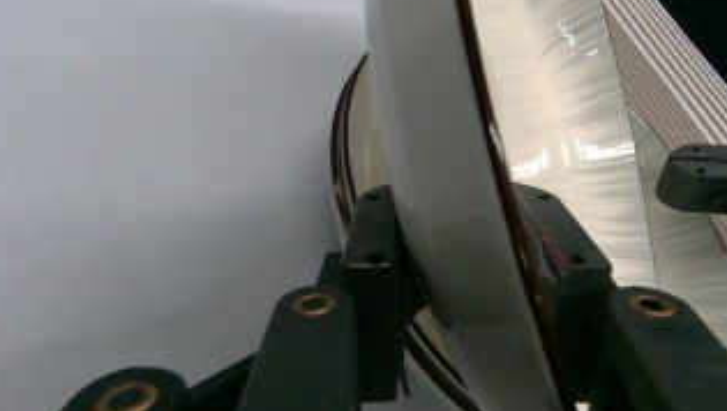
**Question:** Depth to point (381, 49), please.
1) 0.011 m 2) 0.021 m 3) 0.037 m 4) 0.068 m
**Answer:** 4

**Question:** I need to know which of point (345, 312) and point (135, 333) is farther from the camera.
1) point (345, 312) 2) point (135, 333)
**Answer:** 2

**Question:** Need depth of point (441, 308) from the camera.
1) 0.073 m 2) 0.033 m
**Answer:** 1

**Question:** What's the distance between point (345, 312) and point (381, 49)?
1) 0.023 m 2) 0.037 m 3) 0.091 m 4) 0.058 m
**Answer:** 2

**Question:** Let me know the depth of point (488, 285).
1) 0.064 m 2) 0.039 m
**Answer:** 1

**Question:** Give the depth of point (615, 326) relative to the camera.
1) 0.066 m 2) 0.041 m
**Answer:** 1

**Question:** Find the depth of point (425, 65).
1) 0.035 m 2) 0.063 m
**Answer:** 2

